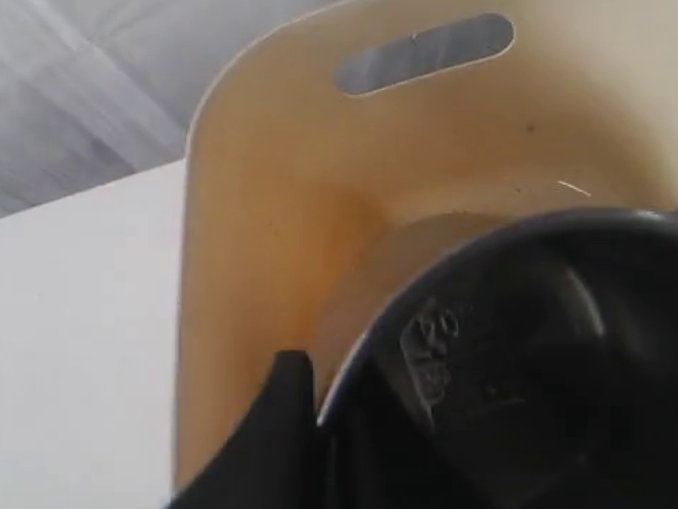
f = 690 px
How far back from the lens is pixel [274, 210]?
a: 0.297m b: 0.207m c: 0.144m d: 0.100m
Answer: a
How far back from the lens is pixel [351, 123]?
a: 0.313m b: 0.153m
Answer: a
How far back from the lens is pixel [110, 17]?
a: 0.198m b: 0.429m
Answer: b
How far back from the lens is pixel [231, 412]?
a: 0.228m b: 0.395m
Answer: a
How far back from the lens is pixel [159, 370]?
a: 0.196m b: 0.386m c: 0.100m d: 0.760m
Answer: b
